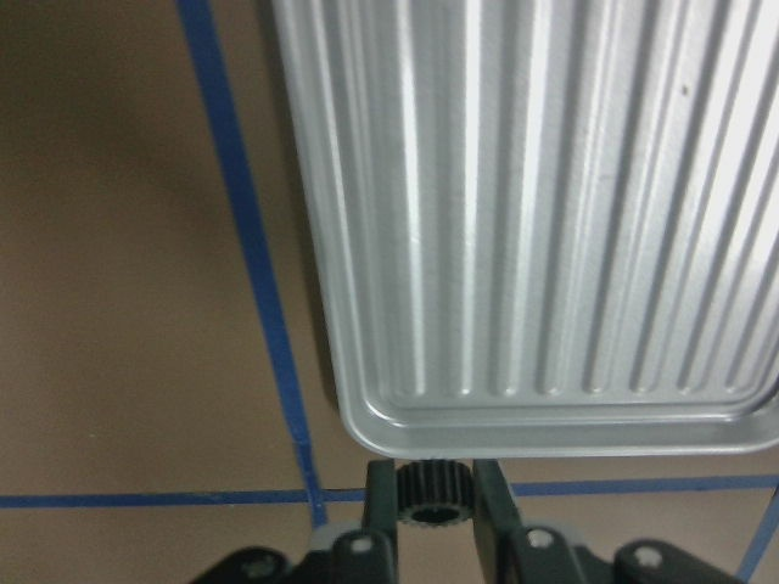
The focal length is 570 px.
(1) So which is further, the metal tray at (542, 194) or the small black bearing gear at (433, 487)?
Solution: Probably the metal tray.
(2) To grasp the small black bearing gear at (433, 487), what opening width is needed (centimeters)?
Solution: Something like 1.8 centimeters.
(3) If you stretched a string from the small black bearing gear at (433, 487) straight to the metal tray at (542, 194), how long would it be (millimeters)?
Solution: The distance is about 129 millimeters.
